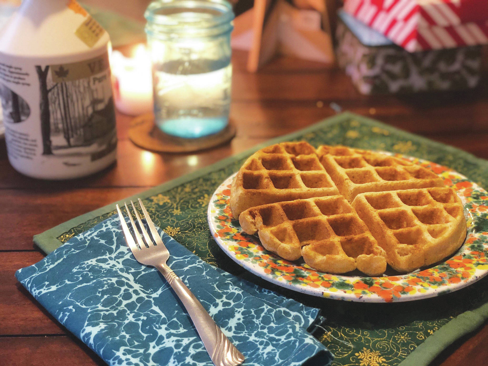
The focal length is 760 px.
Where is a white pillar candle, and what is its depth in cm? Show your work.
Pixel: (133, 82)
Edge pixels: (135, 47), (135, 115)
Apparent size = 115 − 47 = 68 px
Physical size ≈ 7.2 cm
Depth = focal length × physical size ÷ apparent size = 760 × 7.2 ÷ 68 = 80.5 cm
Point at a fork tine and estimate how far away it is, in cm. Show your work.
Pixel: (135, 229)
Edge pixels: (124, 202), (143, 248)
Apparent size = √((143 − 124)² + (248 − 202)²) = 50 px
Physical size ≈ 3.7 cm
Depth = focal length × physical size ÷ apparent size = 760 × 3.7 ÷ 50 = 56.2 cm
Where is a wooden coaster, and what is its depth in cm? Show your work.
Pixel: (170, 142)
Edge pixels: (129, 134), (229, 140)
Apparent size = √((229 − 129)² + (140 − 134)²) = 100 px
Physical size ≈ 10.2 cm
Depth = focal length × physical size ÷ apparent size = 760 × 10.2 ÷ 100 = 77.5 cm
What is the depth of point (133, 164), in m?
0.720
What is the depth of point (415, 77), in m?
0.873
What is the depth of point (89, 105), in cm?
64.6
